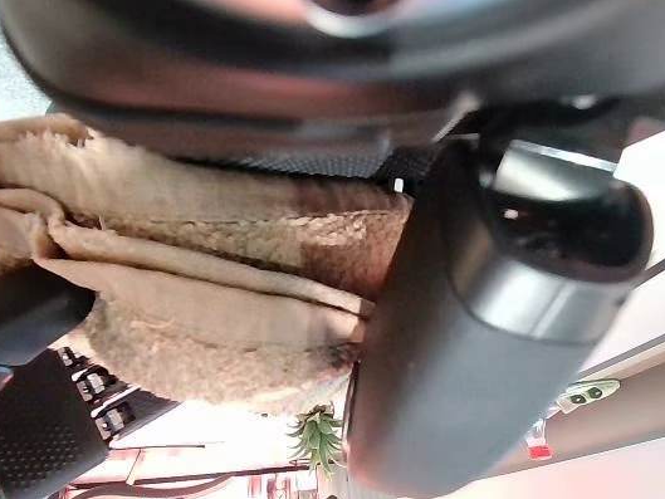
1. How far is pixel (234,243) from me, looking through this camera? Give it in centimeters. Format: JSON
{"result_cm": 8.0}
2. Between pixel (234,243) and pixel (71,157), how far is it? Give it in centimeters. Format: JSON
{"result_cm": 4.0}
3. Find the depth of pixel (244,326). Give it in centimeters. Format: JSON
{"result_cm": 8.0}
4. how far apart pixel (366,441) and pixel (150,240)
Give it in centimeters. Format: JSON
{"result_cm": 6.4}
